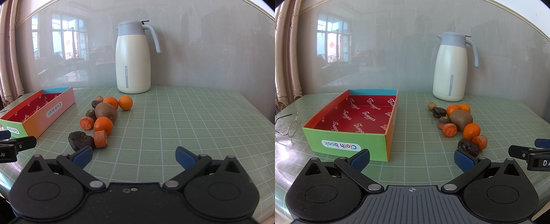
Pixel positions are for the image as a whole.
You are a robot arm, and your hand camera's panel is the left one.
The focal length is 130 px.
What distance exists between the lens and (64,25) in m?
0.444

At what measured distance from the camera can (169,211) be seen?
0.129 feet

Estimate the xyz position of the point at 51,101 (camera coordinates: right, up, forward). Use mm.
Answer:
(-224, 44, 289)

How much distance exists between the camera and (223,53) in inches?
16.55

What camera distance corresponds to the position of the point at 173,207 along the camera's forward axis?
0.135 feet

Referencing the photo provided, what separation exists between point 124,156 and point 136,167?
0.030 meters

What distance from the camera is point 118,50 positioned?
0.398m

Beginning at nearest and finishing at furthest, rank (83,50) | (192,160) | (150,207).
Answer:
(150,207) → (192,160) → (83,50)

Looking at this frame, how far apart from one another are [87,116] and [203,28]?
0.556 meters

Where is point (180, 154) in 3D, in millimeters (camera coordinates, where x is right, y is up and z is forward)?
(43, -35, 112)

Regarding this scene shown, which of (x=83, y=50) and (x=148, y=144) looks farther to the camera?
(x=83, y=50)

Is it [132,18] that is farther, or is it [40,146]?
[132,18]

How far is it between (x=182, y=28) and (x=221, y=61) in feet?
0.734

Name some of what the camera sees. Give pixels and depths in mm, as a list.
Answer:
- brown kiwi [106, 110]: 270 mm
- open colourful box [41, 113]: 253 mm

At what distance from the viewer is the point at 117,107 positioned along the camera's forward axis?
33.0 centimetres

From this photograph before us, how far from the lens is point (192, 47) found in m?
0.440

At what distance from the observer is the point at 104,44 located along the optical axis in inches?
19.21

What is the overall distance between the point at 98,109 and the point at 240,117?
0.389 meters
